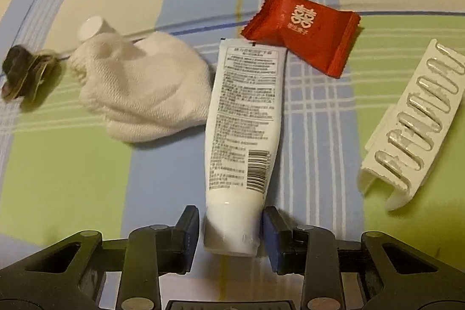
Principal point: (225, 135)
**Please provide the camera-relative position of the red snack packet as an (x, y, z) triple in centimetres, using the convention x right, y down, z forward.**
(5.4, -6.5, 18.5)

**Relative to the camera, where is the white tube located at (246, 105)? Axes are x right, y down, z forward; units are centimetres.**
(0.9, -1.9, 18.3)

